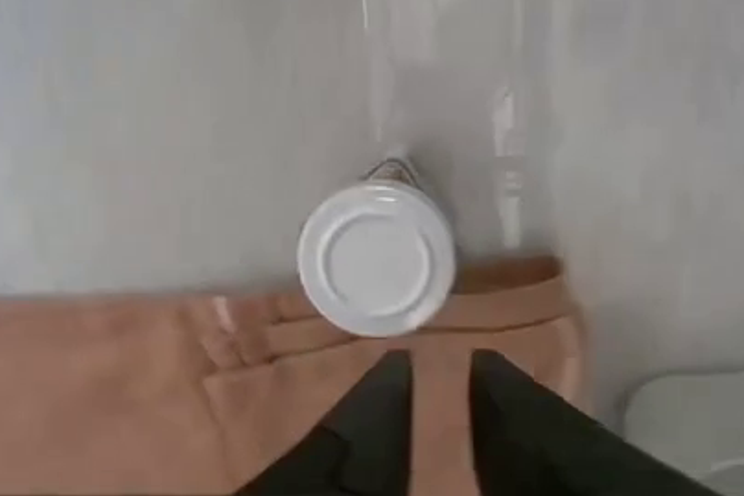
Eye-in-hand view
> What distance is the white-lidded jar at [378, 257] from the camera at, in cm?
Depth: 16.6 cm.
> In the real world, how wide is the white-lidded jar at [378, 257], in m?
0.045 m
